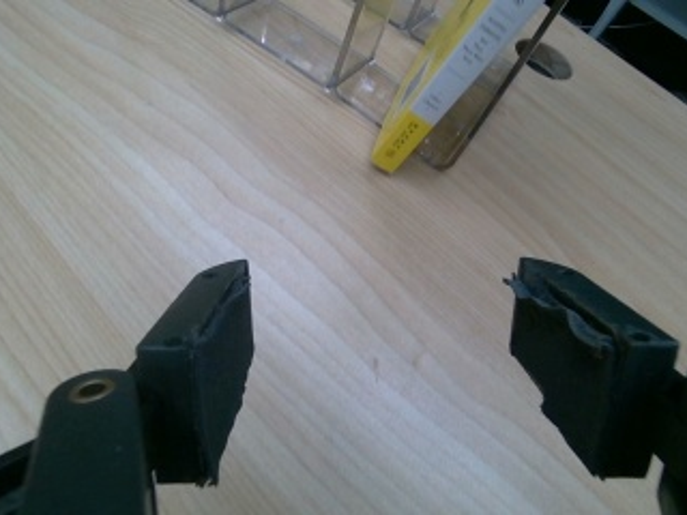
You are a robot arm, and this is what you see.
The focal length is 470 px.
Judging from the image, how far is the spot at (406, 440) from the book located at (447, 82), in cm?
They're about 14.3 cm apart.

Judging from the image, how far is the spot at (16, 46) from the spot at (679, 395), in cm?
They're about 28.7 cm apart.

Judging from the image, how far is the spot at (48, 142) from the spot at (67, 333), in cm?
They're about 9.1 cm apart.

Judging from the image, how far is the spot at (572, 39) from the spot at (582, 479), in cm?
They're about 35.7 cm apart.

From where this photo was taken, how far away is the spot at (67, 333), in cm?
The camera is 16.1 cm from the spot at (67, 333).

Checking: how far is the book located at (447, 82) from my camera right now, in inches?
The camera is 7.5 in from the book located at (447, 82).

